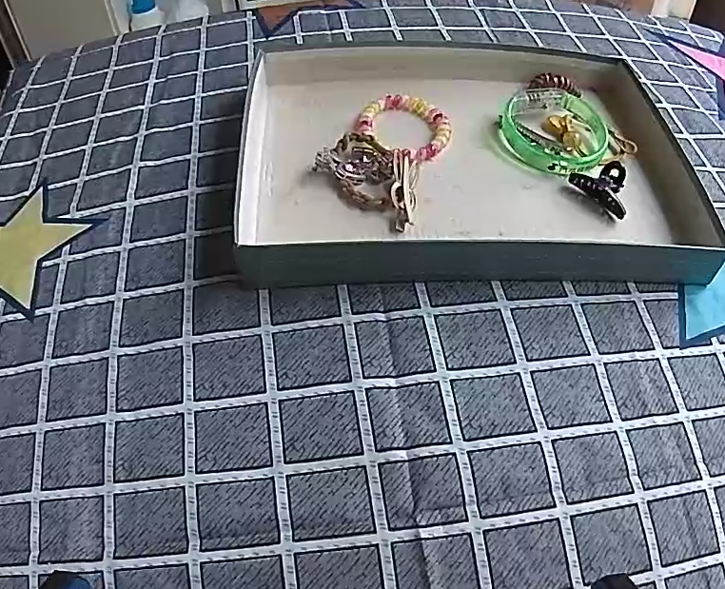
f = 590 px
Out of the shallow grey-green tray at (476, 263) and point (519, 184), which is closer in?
The shallow grey-green tray at (476, 263)
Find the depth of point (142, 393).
11.2 inches
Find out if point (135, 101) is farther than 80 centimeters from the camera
No
